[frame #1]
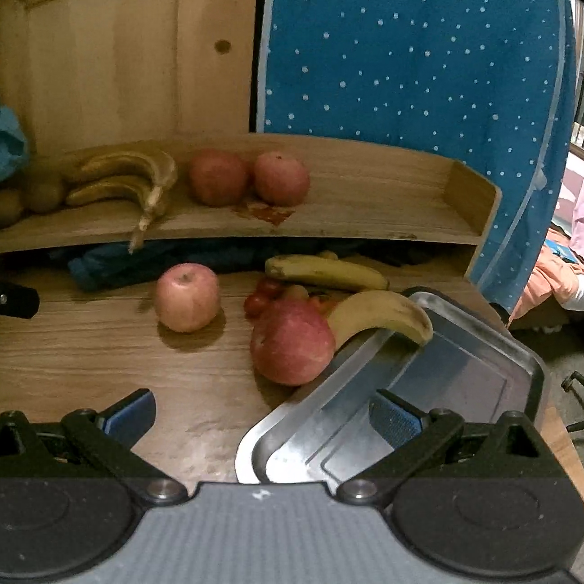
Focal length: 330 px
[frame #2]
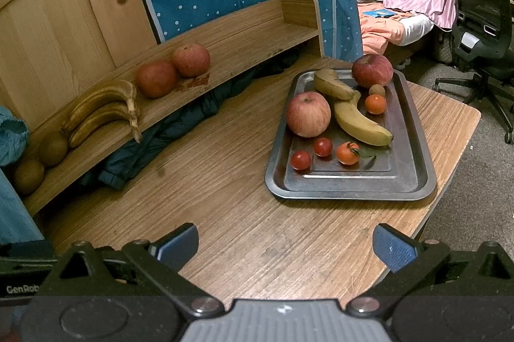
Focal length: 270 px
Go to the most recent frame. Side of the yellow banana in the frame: right.
